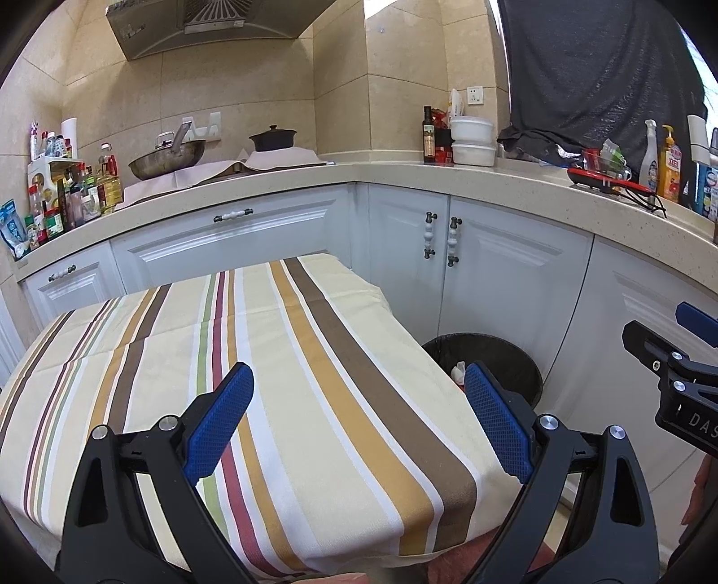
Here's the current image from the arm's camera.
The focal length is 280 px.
> Please verify whether the lens is less than 29 in from point (374,305). Write 1 for yes and 0 for no.
1
> Would you say the worktop at (278,360) sits under 20 in away from the camera? Write 1 for yes and 0 for no.
1
> Calculate the distance from the worktop at (278,360) to point (333,132). I need it in inches. No need to be exact.
~45 in
> Can you tell if point (304,303) is more than 8.4 in away from the camera? Write 1 for yes and 0 for no.
1
> Please compare point (396,195) and point (468,221) and say which is nearer to the camera.
point (468,221)
> distance camera point (333,132)
I need it in inches. No need to be exact.
~44 in
